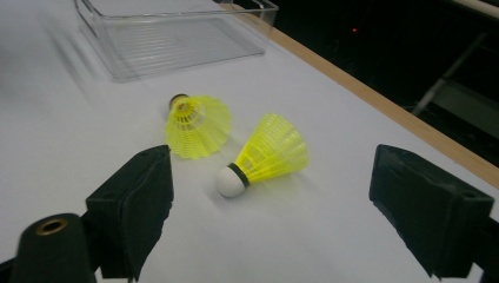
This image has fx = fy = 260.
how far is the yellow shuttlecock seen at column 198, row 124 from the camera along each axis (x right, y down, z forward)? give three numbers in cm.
(-5.3, -1.8, 26.8)
